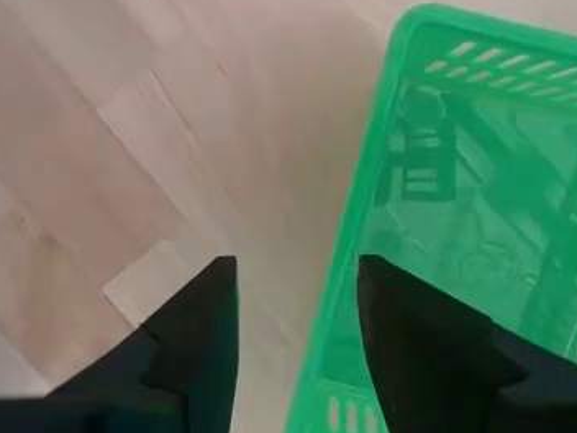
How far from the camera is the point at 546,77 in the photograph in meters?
0.157

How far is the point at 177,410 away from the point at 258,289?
15.4cm

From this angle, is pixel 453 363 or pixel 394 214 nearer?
pixel 453 363

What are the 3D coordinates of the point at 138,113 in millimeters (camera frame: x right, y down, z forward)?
(-56, -38, 192)

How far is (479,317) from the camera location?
79mm

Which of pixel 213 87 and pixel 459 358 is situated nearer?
pixel 459 358

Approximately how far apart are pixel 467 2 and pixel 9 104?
0.170 meters

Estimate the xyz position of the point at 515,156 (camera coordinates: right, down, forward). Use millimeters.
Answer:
(79, -21, 189)

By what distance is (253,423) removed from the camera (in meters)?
0.216

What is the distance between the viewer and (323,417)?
0.207 meters

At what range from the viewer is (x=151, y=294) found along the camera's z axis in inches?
8.15

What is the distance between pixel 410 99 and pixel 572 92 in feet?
0.162

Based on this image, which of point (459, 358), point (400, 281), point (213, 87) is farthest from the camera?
point (213, 87)

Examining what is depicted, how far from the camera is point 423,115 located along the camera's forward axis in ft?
0.614

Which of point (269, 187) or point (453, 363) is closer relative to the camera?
point (453, 363)

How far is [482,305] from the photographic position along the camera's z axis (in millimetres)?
201

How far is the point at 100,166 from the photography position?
197mm

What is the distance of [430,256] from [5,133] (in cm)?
16.7

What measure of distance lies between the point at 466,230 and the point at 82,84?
0.493 feet

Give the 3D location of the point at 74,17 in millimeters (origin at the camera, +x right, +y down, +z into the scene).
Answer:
(-78, -73, 186)

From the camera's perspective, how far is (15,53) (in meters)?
0.189

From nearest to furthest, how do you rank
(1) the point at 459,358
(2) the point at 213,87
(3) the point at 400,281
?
(1) the point at 459,358, (3) the point at 400,281, (2) the point at 213,87

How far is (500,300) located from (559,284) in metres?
0.021
